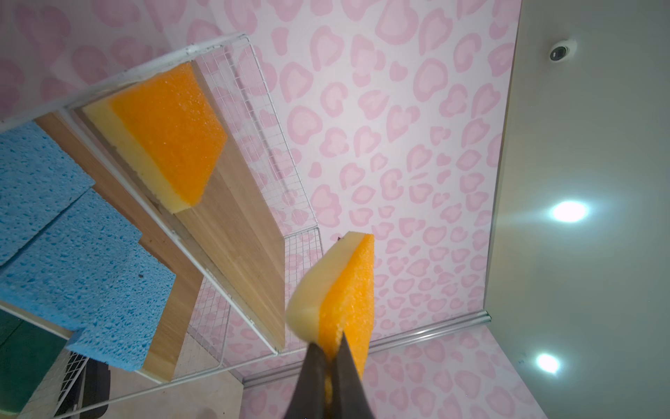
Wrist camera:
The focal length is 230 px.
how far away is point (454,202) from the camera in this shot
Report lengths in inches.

24.6 inches

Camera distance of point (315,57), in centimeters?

42.0 centimeters

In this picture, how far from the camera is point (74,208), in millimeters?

245 millimeters

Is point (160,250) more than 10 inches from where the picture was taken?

yes

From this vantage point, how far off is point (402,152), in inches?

21.2 inches

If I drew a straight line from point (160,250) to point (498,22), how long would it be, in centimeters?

68.5 centimeters

